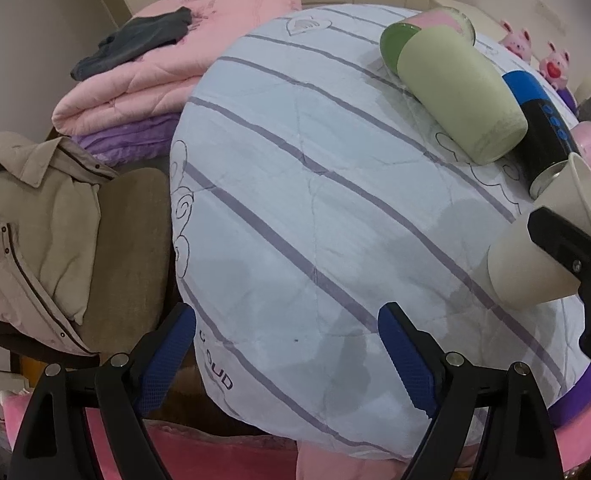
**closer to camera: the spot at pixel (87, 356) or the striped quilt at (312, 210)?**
Going with the striped quilt at (312, 210).

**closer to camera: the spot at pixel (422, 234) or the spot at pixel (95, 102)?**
Going with the spot at pixel (422, 234).

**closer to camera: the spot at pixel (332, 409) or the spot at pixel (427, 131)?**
Going with the spot at pixel (332, 409).

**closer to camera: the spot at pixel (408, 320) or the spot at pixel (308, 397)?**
Going with the spot at pixel (408, 320).

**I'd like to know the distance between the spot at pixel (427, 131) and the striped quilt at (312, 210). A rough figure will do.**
They're about 12 cm apart.

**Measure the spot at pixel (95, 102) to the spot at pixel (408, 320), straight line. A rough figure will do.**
Just about 102 cm.

